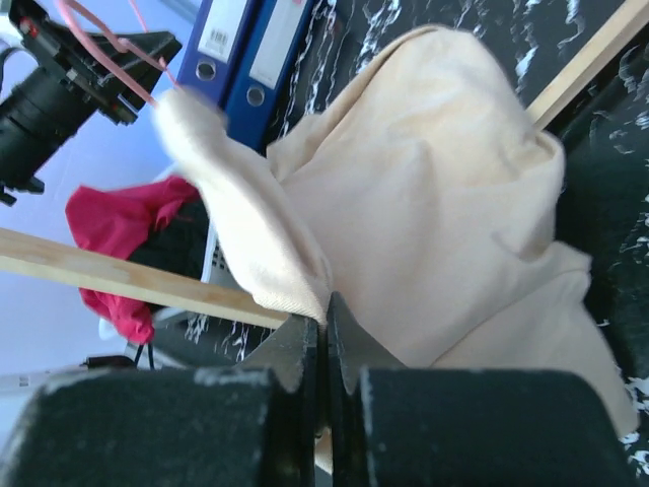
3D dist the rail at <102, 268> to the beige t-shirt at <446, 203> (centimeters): 23.6
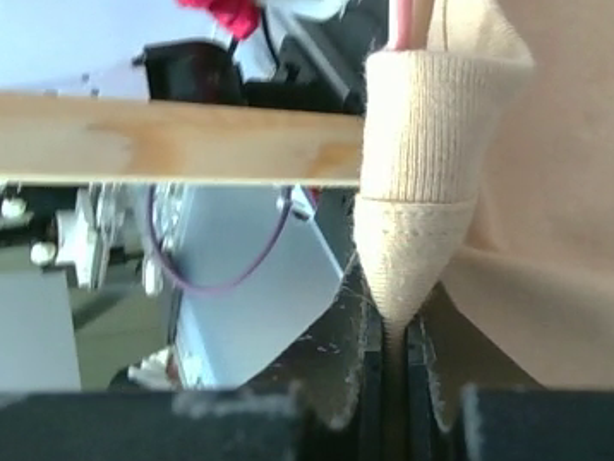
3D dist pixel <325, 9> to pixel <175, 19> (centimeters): 51.0
